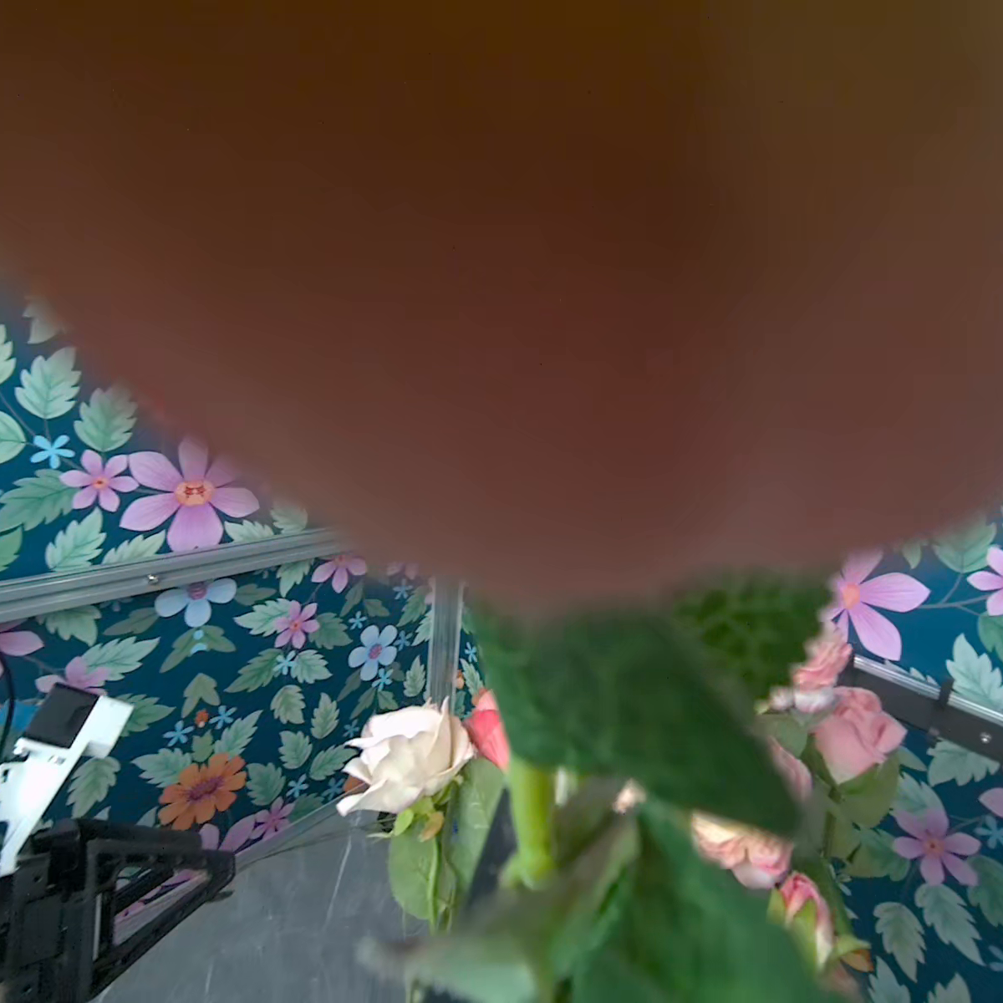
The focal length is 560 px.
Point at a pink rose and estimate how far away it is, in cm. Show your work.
Position in the image: (860, 733)
Edges: (824, 757), (881, 707)
Size in pixels = √((881 - 824)² + (757 - 707)²) = 76 px
Real size ≈ 4.6 cm
Distance = focal length · real size / size in pixels = 560 · 4.6 / 76 = 33.9 cm
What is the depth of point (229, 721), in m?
0.763
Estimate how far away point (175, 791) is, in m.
0.727
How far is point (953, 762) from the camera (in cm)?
53.4
